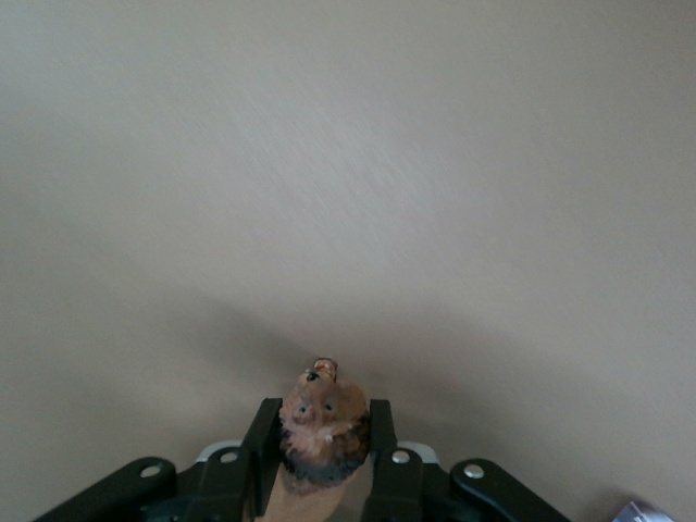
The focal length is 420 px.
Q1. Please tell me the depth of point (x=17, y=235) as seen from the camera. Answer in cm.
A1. 20.9 cm

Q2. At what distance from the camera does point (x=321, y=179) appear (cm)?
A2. 20.1 cm

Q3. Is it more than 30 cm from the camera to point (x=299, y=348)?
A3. nope

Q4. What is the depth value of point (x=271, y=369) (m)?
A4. 0.203 m

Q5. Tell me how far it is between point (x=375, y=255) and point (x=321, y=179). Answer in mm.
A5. 44 mm

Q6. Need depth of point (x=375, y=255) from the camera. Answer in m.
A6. 0.200 m

